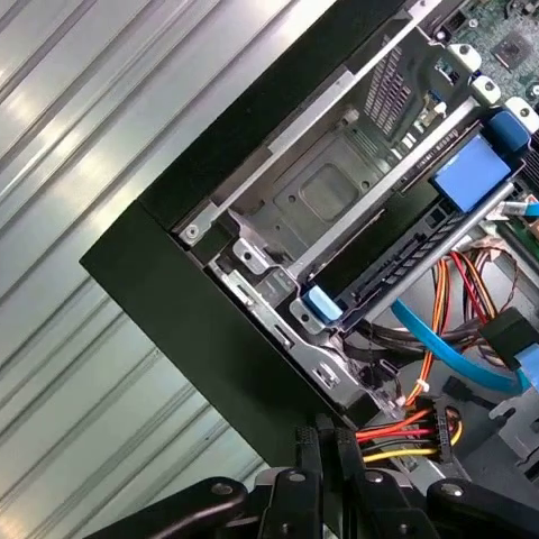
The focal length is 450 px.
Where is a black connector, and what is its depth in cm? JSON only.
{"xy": [508, 334], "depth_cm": 13.8}
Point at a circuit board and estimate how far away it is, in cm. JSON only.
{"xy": [523, 38], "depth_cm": 31.5}
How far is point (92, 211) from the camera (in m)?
0.360
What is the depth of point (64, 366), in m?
0.366
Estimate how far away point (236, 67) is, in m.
0.348
